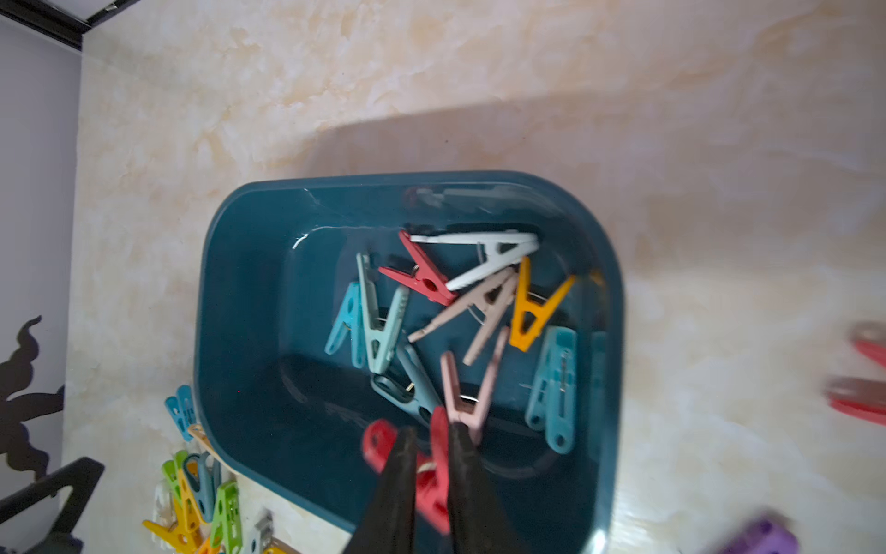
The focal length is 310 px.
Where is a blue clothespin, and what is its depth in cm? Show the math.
Location: (552, 397)
Edges: (532, 389), (575, 390)
Size in pixels = √((575 − 532)² + (390 − 389)²) = 43 px
Real size ≈ 2.3 cm
Distance = focal length × real size / size in pixels = 310 × 2.3 / 43 = 16.6 cm
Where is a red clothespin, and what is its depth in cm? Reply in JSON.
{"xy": [429, 281], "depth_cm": 20.3}
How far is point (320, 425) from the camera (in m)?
0.229
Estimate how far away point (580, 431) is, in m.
0.153
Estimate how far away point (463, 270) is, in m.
0.200
